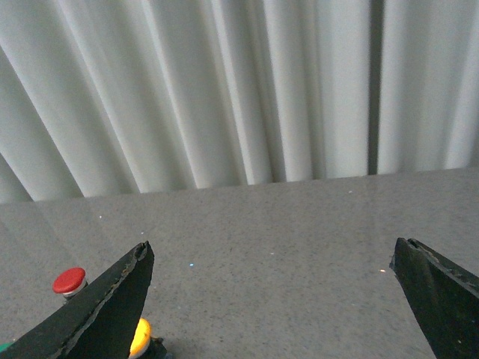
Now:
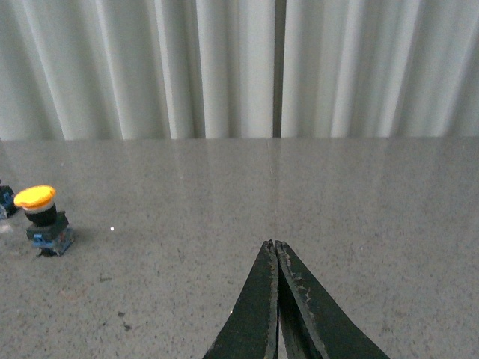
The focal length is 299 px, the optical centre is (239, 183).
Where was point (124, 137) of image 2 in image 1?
[198, 187]
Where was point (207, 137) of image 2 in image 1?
[289, 181]
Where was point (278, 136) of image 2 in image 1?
[374, 173]
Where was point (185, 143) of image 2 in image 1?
[265, 191]
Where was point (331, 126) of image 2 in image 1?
[446, 155]
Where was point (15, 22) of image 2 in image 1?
[83, 85]
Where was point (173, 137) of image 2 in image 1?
[250, 183]
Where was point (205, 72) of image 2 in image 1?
[283, 110]
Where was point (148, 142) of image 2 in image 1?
[225, 193]
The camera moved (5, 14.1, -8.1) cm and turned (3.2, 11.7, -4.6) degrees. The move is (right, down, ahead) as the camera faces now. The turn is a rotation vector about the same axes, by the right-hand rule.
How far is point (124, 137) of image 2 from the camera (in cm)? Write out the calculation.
Match in image 1: (198, 187)
Lens distortion: small
Without the rotation = (198, 187) rotated by (-3.2, -11.7, 4.6) degrees = (132, 198)
Disparity in y = 198 - 137 = 61 px
Pixels from centre = 198 - 183 = 15 px
Depth = (focal length * move down - pixels from centre * move ahead) / disparity = (299 * 14.1 - 15 * (-8.1)) / 61 = (4215.9 - (-121.5)) / 61 = 4337.4 / 61 = 71.1 cm
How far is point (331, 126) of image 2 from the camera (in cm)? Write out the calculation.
Match in image 1: (446, 155)
Lens distortion: small
Without the rotation = (446, 155) rotated by (-3.2, -11.7, 4.6) degrees = (366, 186)
Disparity in y = 186 - 126 = 60 px
Pixels from centre = 186 - 183 = 3 px
Depth = (focal length * move down - pixels from centre * move ahead) / disparity = (299 * 14.1 - 3 * (-8.1)) / 60 = (4215.9 - (-24.3)) / 60 = 4240.2 / 60 = 70.7 cm
